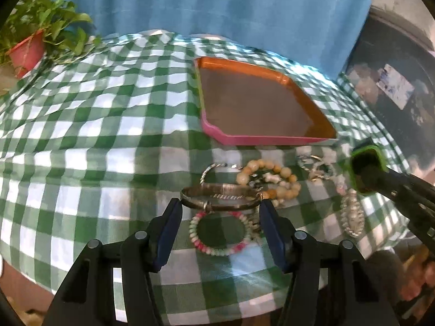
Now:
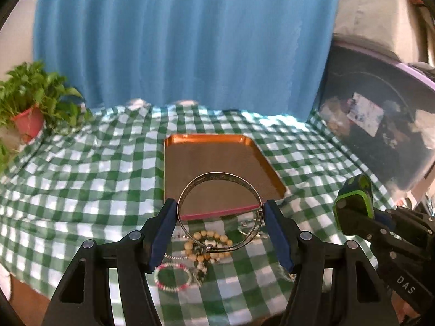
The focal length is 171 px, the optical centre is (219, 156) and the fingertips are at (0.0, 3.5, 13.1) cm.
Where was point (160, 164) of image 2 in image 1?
[192, 81]
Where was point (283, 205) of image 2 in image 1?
[334, 147]
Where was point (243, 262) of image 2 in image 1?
[309, 207]
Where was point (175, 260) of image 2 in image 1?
[224, 200]
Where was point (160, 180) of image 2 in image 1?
[193, 96]
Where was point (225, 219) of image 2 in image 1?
[282, 148]
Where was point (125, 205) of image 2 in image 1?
[142, 123]
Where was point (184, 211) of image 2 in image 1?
[229, 133]
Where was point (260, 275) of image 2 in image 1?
[326, 226]
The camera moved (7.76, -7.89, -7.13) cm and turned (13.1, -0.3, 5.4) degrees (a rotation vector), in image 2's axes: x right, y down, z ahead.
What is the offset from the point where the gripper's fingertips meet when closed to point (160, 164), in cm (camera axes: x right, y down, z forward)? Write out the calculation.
In image 1: (192, 81)
Lens distortion: too large to triangulate
Depth by eye ≈ 36.3 cm
Right of the camera ≈ -13.2 cm
Down from the camera ≈ 1.7 cm
Offset = (right, down, depth) - fingertips = (-13.2, 1.7, 36.3) - (0.0, 3.5, 13.1) = (-13.2, -1.8, 23.2) cm
Would the fingertips close on that exact spot? no
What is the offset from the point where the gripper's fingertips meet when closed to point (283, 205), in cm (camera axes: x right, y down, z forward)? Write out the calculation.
In image 1: (334, 147)
Lens distortion: too large to triangulate
Depth by eye ≈ 32.3 cm
Right of the camera ≈ 13.1 cm
Down from the camera ≈ 9.9 cm
Offset = (right, down, depth) - fingertips = (13.1, 9.9, 32.3) - (0.0, 3.5, 13.1) = (13.1, 6.4, 19.2) cm
Would the fingertips close on that exact spot? no
